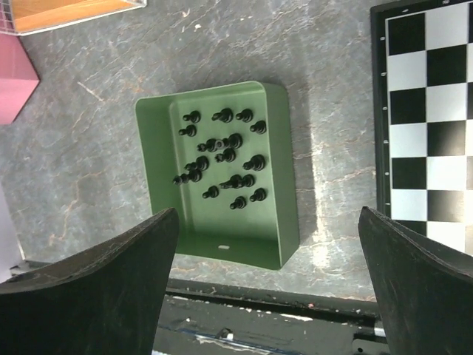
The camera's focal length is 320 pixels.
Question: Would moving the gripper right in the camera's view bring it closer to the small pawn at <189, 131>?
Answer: No.

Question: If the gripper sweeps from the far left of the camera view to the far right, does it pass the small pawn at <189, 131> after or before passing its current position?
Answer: Before.

